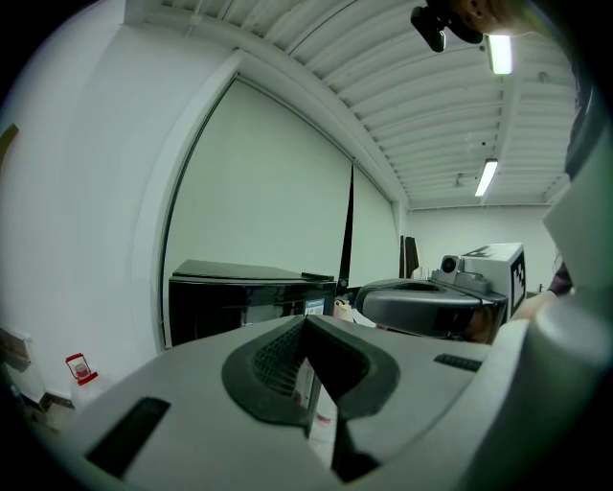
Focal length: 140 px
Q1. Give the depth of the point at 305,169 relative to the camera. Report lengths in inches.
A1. About 50.6 in.

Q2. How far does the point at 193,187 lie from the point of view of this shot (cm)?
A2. About 68.8 cm.

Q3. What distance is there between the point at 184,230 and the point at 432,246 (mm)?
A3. About 4396 mm.

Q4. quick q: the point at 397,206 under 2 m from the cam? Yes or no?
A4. No.

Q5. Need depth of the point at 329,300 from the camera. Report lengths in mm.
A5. About 379 mm.

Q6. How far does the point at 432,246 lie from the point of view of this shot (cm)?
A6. About 289.0 cm.

